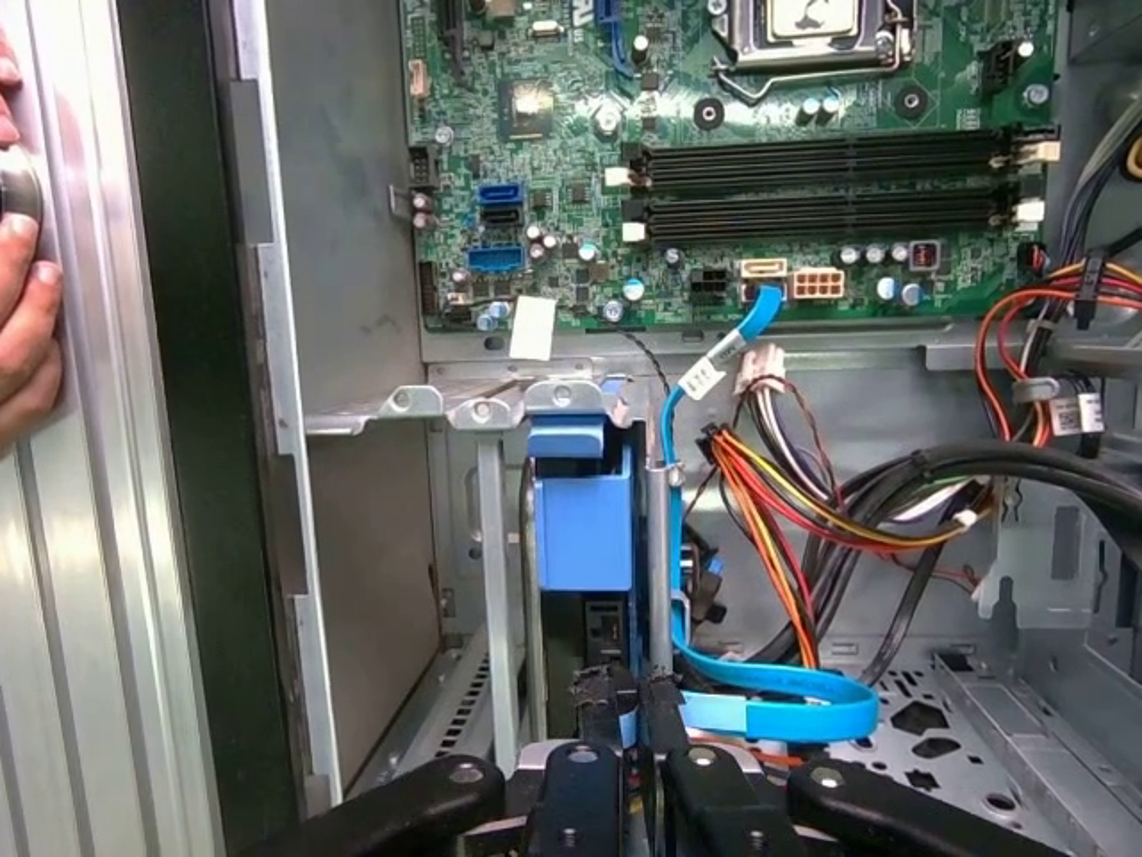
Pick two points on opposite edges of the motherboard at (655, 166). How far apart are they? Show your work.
True size ≈ 24.0 cm
Edge pixels: (411, 166), (1044, 166)
Apparent size = 1044 - 411 = 633 px
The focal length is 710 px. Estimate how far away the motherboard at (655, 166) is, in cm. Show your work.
Depth = focal length * true size / apparent size = 710 * 24.0 / 633 = 26.9 cm
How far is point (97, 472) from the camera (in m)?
0.348
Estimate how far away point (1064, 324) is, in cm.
25.5
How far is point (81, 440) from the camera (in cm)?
34.7
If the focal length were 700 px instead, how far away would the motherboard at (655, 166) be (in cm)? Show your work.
Depth = focal length * true size / apparent size = 700 * 24.0 / 633 = 26.5 cm
